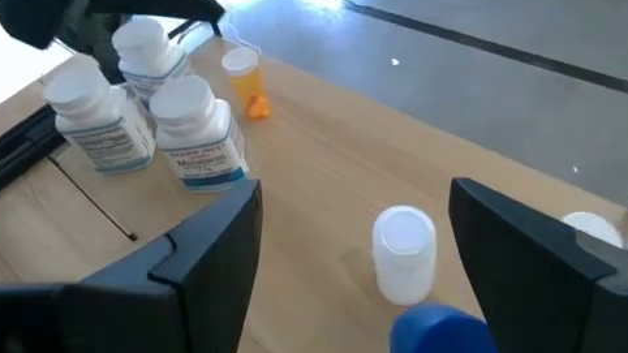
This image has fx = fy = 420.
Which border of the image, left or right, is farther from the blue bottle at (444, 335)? left
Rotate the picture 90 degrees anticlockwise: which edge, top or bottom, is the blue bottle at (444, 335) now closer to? top
